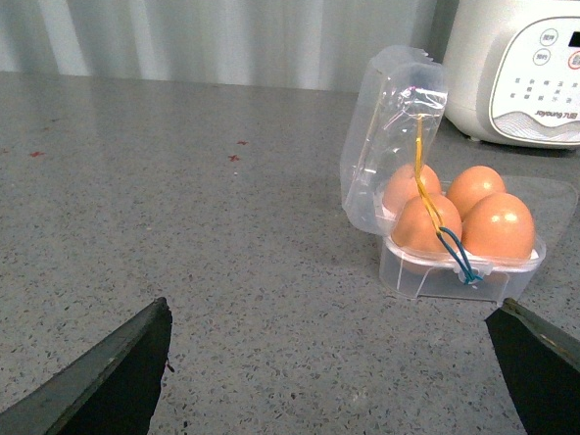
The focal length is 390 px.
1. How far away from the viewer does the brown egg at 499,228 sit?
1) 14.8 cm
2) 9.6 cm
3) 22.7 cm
3
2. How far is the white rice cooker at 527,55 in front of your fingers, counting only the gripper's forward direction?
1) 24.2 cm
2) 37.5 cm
2
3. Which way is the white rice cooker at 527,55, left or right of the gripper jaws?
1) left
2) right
2
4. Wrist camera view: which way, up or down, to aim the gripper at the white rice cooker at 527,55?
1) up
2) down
1
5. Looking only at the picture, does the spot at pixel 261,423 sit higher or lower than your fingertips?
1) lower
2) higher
1
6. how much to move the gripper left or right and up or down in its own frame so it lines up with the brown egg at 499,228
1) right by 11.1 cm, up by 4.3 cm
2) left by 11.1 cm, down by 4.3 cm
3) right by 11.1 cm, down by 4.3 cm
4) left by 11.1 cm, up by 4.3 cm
3
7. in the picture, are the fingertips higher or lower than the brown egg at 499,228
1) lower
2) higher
1
